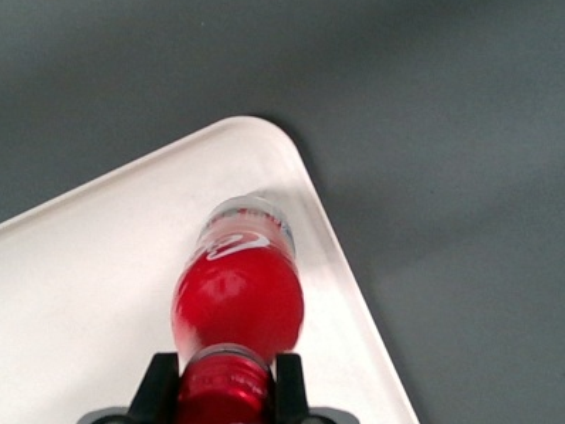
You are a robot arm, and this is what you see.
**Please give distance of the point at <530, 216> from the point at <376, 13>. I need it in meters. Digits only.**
0.149

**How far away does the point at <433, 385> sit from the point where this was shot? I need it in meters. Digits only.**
0.339

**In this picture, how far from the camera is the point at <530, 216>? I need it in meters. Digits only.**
0.328

